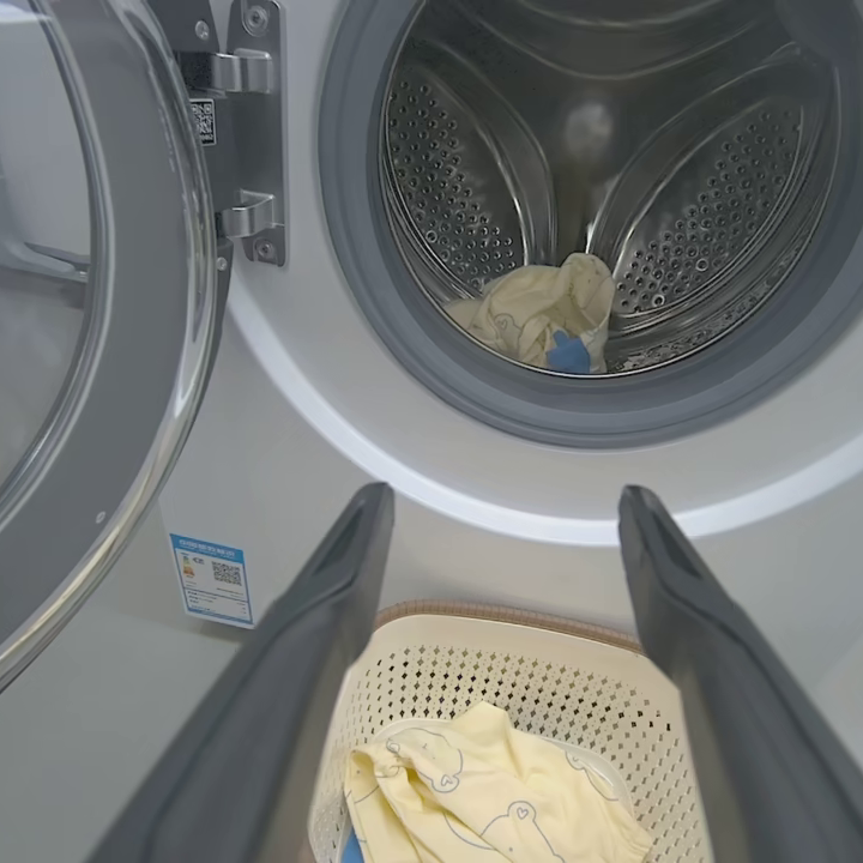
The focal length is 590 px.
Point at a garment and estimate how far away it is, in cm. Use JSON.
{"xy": [544, 301], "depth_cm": 49.7}
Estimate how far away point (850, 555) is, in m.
0.431
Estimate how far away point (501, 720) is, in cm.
52.4
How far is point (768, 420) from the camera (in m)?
0.400
